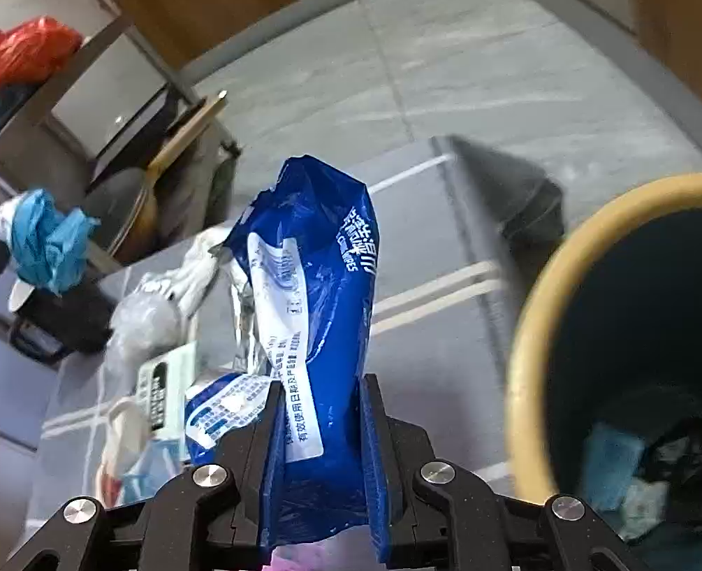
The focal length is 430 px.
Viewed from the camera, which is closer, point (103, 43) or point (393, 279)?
point (393, 279)

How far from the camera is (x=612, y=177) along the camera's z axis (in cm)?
52.5

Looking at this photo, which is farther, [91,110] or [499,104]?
[91,110]

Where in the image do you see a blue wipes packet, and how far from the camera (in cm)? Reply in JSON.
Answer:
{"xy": [317, 272], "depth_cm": 15.2}

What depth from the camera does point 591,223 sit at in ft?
0.711

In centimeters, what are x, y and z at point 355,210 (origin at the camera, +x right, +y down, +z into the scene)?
(0.2, -3.0, 17.2)

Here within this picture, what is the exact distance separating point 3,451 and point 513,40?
52.09 inches

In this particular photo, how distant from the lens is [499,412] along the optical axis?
218mm

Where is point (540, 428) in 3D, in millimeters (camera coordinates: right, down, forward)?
(88, 65, 177)

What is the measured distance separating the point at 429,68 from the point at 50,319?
877 millimetres

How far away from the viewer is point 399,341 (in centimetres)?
27.4

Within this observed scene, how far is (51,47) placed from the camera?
43.4 centimetres

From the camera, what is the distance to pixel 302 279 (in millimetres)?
150

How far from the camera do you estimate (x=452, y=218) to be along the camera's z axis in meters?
0.306

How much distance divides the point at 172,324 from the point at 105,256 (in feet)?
0.754

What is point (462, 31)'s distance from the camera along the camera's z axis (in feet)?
2.980

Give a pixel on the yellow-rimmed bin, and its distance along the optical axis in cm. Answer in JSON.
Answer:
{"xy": [527, 329], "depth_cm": 20.3}

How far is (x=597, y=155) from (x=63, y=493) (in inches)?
32.12

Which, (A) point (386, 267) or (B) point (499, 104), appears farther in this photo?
(B) point (499, 104)
